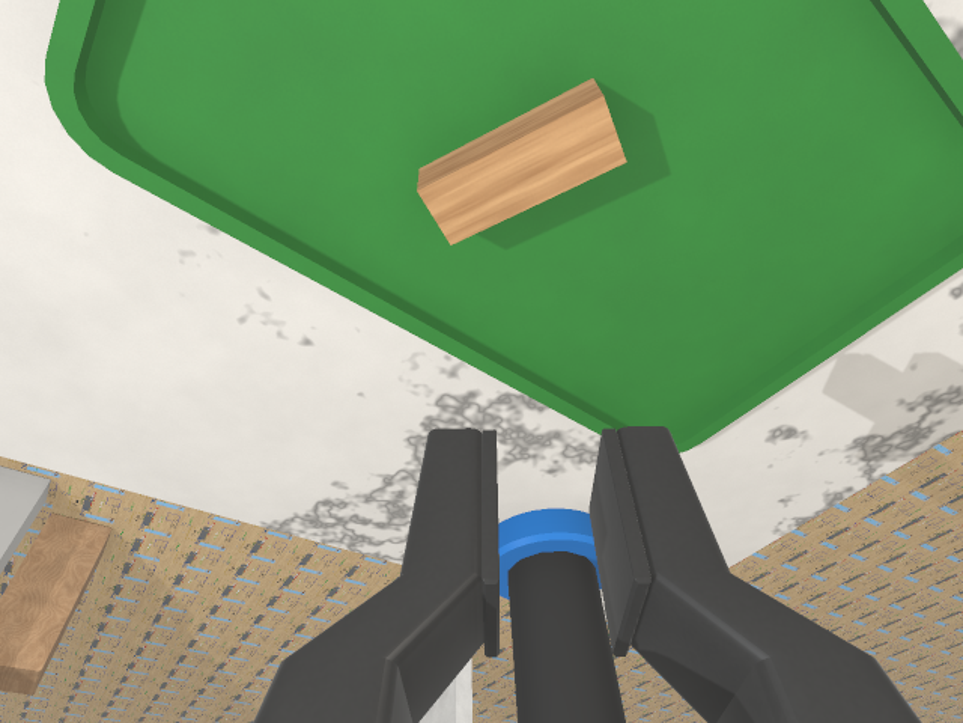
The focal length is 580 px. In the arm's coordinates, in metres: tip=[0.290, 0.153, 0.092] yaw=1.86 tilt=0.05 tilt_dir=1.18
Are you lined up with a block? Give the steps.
Block: at (522, 163)
Going straight down, the gripper lands at: (503, 186)
Gap right in the image ≈ 0.005 m
Gap up in the image ≈ 0.008 m
Image right, in the arm's axes = (cos(yaw), sin(yaw)) = (cos(1.86), sin(1.86)) = (-0.285, 0.958)
Image up, in the arm's axes = (-sin(yaw), cos(yaw)) = (-0.958, -0.285)
Move = gap right · image right + gap up · image up = 0.005 · (-0.285, 0.958) + 0.008 · (-0.958, -0.285) = (-0.009, 0.003) m
Target = tip + move = (0.290, 0.153) + (-0.009, 0.003) = (0.281, 0.156) m
Length of the move = √((-0.009)² + 0.003²) = 0.009 m
Lined up (within 0.02 m)? 0.009 < 0.02, so yes
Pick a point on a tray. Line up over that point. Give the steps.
Tray: at (610, 277)
Going straight down, the gripper lands at: (503, 186)
Gap right in the image ≈ 0.047 m
Gap up in the image ≈ -0.050 m
Image right, in the arm's axes = (cos(yaw), sin(yaw)) = (cos(1.86), sin(1.86)) = (-0.285, 0.958)
Image up, in the arm's axes = (-sin(yaw), cos(yaw)) = (-0.958, -0.285)
Move = gap right · image right + gap up · image up = 0.047 · (-0.285, 0.958) + (-0.050) · (-0.958, -0.285) = (0.035, 0.059) m
Target = tip + move = (0.290, 0.153) + (0.035, 0.059) = (0.325, 0.212) m
Length of the move = √(0.035² + 0.059²) = 0.069 m
Lined up already (within 0.02 m)? 0.069 ≥ 0.02, so no
